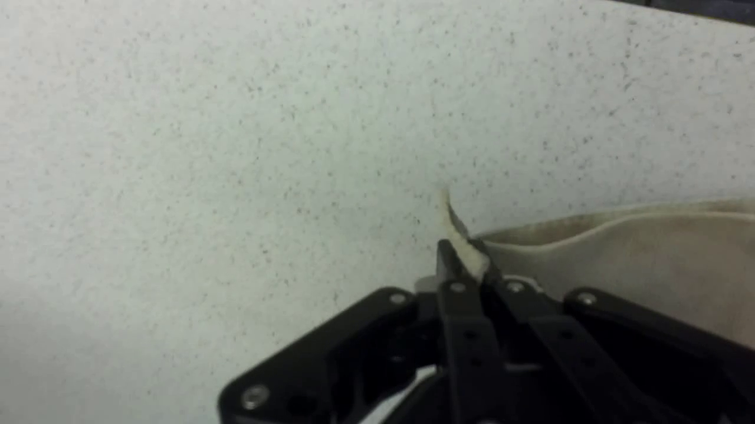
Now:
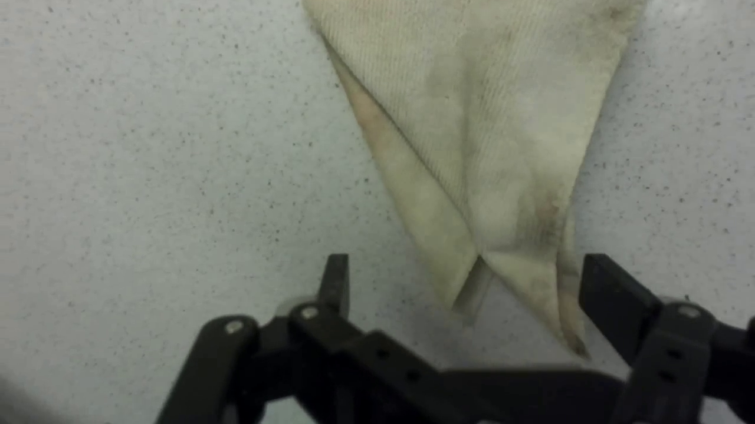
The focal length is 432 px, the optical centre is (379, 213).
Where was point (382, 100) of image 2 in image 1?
out of view
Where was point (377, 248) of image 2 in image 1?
out of view
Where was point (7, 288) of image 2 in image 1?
out of view
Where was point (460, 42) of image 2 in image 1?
out of view
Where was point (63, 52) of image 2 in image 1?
out of view
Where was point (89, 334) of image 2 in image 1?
out of view
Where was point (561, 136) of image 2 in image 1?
out of view
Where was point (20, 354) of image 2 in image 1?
out of view
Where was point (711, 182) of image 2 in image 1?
out of view
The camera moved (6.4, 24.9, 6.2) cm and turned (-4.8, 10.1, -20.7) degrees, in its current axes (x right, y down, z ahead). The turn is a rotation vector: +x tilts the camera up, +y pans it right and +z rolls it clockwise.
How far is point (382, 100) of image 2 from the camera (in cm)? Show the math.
Match in image 1: out of view, so can't triangulate
Depth ≈ 21.7 cm
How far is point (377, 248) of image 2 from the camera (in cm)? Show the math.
Match in image 1: out of view, so can't triangulate
Depth ≈ 24.6 cm
